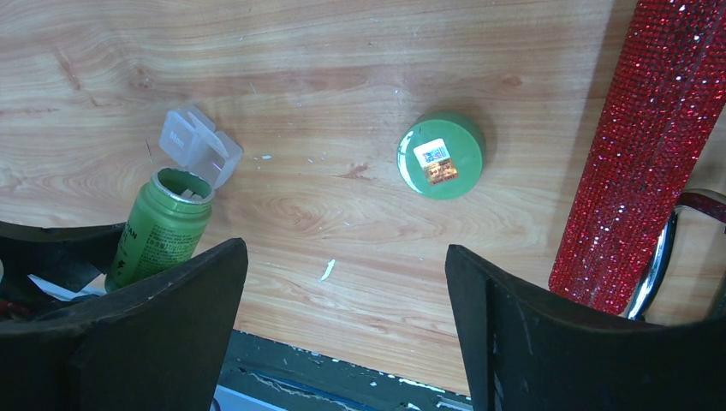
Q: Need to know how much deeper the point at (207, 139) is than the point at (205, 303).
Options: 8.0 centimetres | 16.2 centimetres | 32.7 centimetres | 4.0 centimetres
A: 16.2 centimetres
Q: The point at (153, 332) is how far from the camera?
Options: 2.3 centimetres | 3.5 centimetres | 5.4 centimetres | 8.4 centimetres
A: 8.4 centimetres
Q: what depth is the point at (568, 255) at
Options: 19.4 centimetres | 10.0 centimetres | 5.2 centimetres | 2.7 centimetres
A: 19.4 centimetres
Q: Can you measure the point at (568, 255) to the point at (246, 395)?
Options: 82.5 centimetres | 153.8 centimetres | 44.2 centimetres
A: 44.2 centimetres
